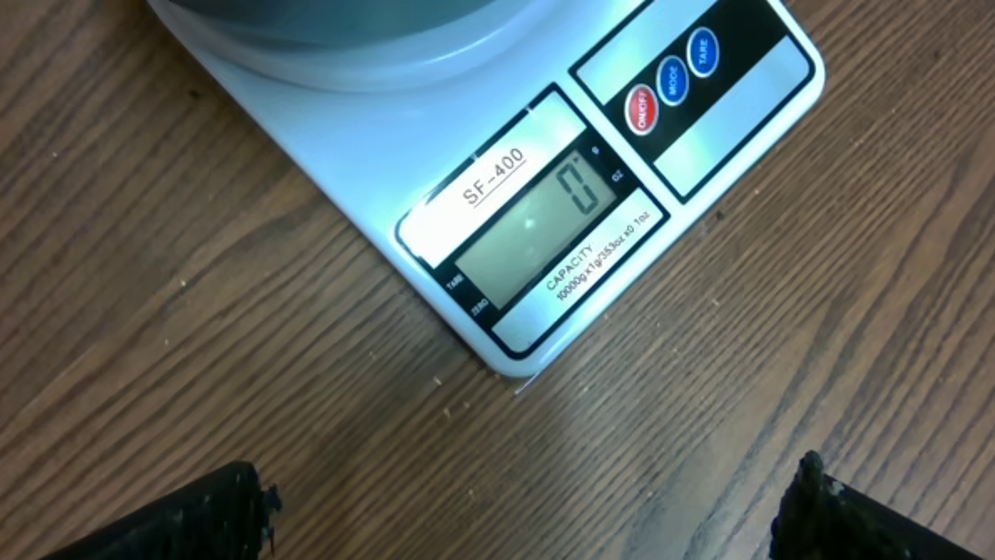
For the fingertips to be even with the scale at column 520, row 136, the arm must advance 9.8 cm.
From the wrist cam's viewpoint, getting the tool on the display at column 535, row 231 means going up.
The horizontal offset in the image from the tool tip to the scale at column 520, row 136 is 0.3 cm to the left.
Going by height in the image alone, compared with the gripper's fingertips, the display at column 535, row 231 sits higher.
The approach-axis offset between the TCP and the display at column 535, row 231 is 8.7 cm.
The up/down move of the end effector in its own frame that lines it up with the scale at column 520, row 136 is 4.5 cm up.
